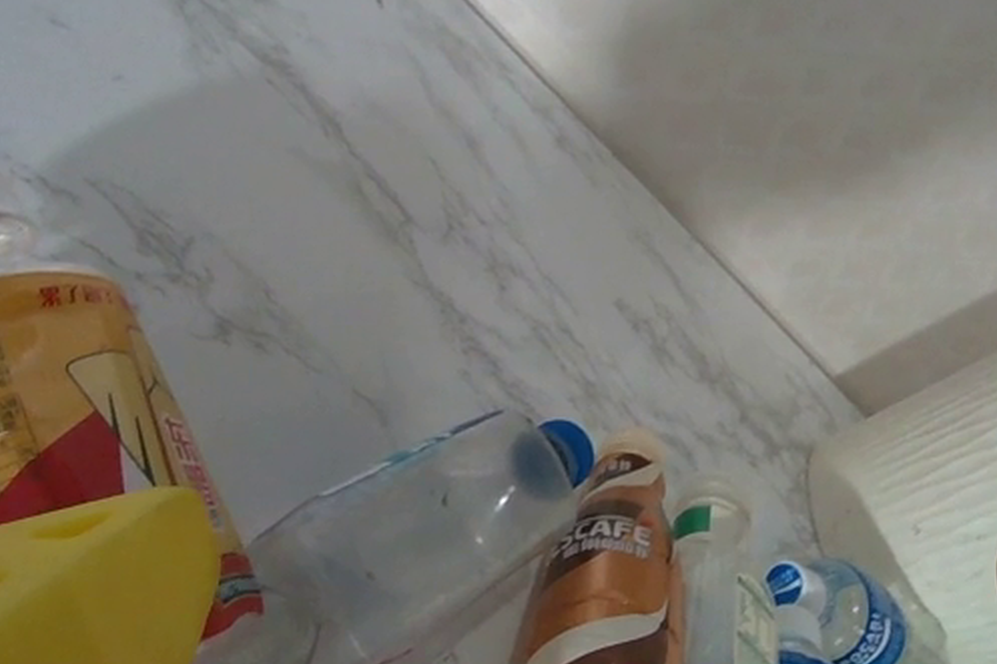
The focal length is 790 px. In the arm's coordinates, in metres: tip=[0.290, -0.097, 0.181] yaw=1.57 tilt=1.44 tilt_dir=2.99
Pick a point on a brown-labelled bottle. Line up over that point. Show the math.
Brown-labelled bottle: at (612, 602)
Going straight down, the gripper lands: below the picture
Offset right in the picture ≈ 0.140 m
Offset up in the picture ≈ 0.084 m
Picture right, in the arm's axes = (cos(yaw), sin(yaw)) = (cos(1.57), sin(1.57)) = (0.001, 1.000)
Picture up, in the arm's axes = (-sin(yaw), cos(yaw)) = (-1.000, 0.001)
Move = offset right × picture right + offset up × picture up = 0.140 × (0.001, 1.000) + 0.084 × (-1.000, 0.001) = (-0.084, 0.140) m
New position = tip + move = (0.290, -0.097) + (-0.084, 0.140) = (0.206, 0.043) m
Distance to move = √((-0.084)² + 0.140²) = 0.163 m
Lined up before the move (within 0.02 m)? 0.163 ≥ 0.02, so no
